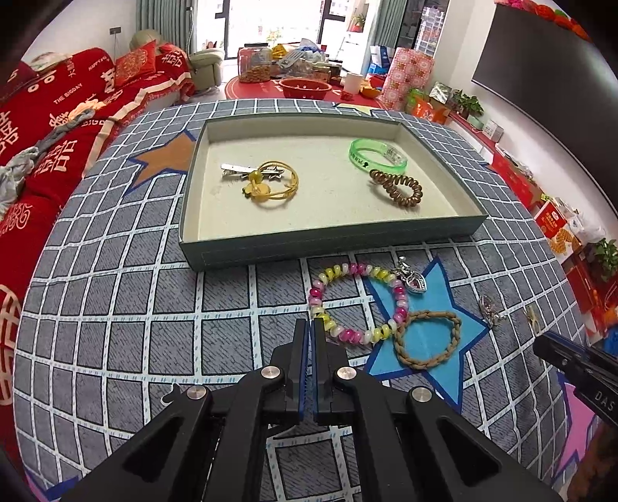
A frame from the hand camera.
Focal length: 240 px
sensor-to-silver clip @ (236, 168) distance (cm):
21.6
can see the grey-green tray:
Yes.
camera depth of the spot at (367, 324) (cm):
15.9
